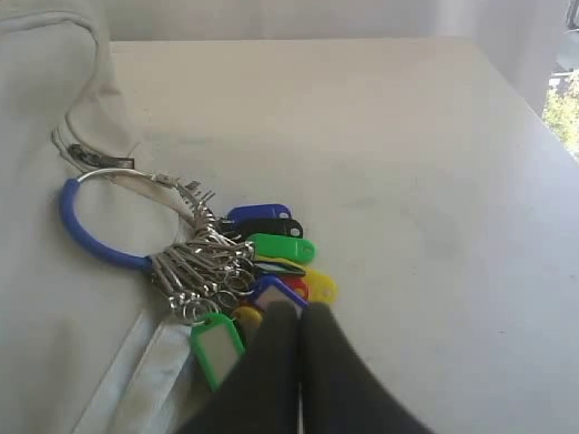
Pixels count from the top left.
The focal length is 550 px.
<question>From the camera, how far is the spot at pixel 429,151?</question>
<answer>492 mm</answer>
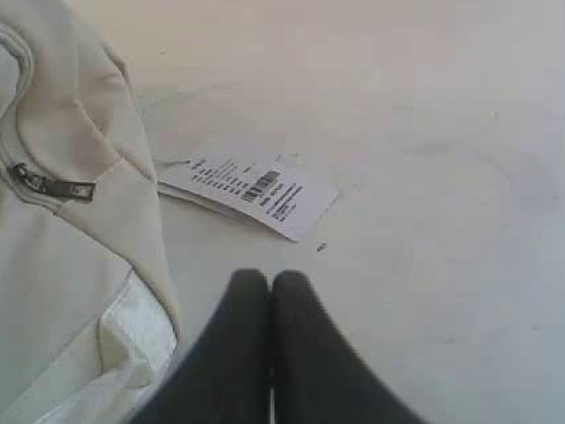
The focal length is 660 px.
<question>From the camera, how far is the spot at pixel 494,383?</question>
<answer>294 mm</answer>
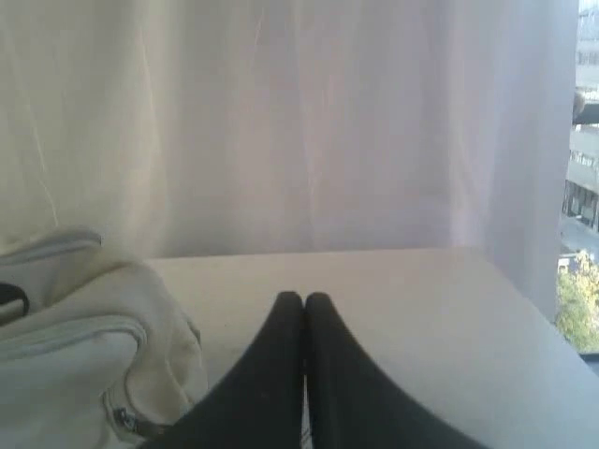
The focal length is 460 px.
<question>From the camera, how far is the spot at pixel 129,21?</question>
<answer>729 mm</answer>
